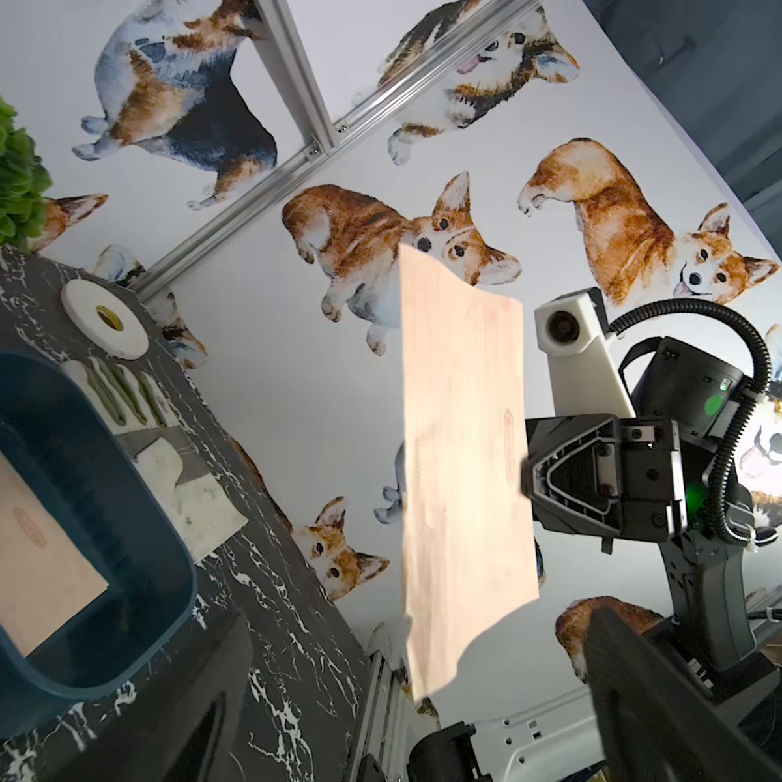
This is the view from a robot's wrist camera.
Could you tell me how far to the left or right the dark teal storage box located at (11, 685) is from the fingers, in centimeters?
Best guess: 22.1 cm left.
From the fingertips, how far forward (along the gripper axis) is the dark teal storage box, in centimeters?
8.0 cm forward.
Hand frame: the dark teal storage box's up/down offset from the tool axis, in centimeters?
Go 15.7 cm down.
